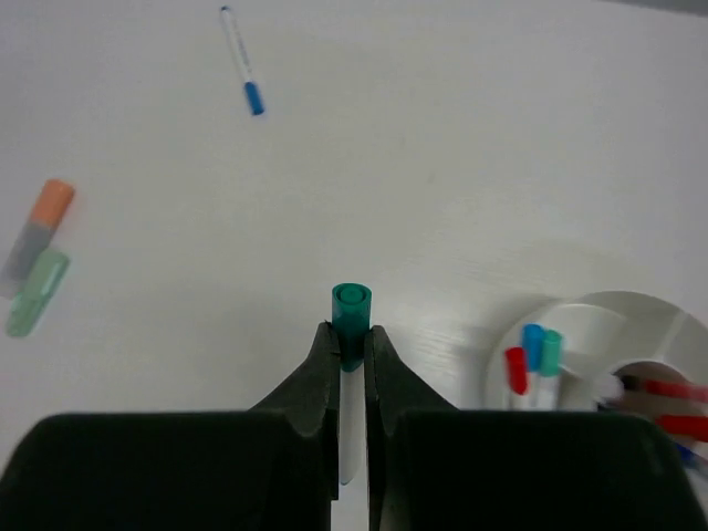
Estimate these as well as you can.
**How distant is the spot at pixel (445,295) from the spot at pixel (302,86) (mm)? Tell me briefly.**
Around 243 millimeters, point to point.

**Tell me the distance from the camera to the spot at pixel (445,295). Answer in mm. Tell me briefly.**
The spot at pixel (445,295) sits about 377 millimeters away.

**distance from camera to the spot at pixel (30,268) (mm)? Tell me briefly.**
Somewhere near 403 millimeters.

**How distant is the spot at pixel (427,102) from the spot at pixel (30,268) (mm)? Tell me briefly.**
I'd say 404 millimeters.

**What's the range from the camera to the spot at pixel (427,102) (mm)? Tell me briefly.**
I'd say 408 millimeters.

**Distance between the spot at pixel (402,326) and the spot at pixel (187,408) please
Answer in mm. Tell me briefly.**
Around 200 millimeters, point to point.

